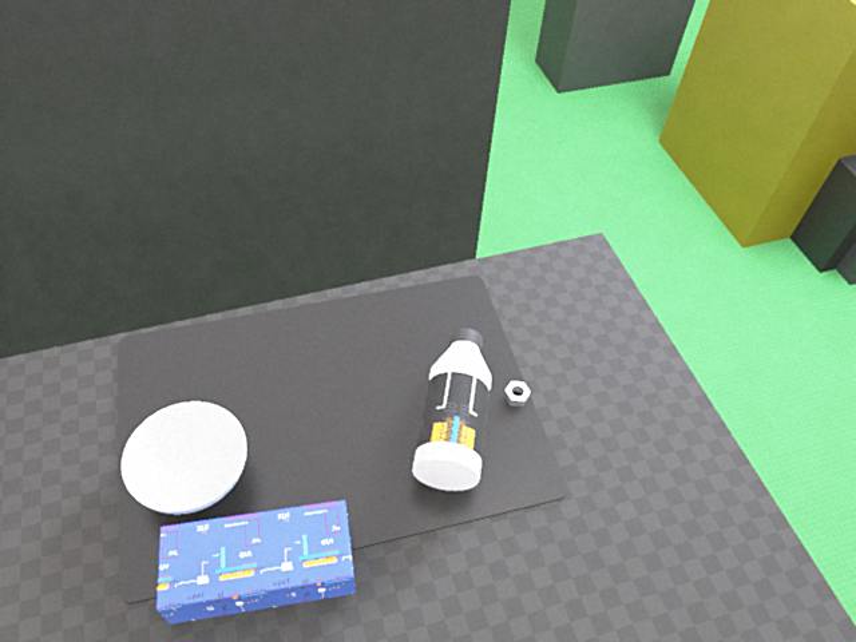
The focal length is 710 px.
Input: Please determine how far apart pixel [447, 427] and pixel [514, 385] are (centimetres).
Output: 10.3
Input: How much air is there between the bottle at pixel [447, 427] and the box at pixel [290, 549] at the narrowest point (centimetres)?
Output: 6.0
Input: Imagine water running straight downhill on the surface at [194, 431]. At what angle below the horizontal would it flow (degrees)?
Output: 47
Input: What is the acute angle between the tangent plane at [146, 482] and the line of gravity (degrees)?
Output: 41
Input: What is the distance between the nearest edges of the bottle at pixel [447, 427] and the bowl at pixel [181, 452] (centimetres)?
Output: 13.3
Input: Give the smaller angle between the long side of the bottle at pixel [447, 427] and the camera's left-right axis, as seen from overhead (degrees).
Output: 81
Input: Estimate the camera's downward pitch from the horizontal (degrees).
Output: 52
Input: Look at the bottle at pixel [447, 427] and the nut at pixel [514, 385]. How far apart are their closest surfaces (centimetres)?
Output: 1.9
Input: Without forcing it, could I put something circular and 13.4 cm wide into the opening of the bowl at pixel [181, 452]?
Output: no
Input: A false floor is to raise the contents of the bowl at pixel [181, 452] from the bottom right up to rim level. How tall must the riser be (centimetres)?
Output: 3.2
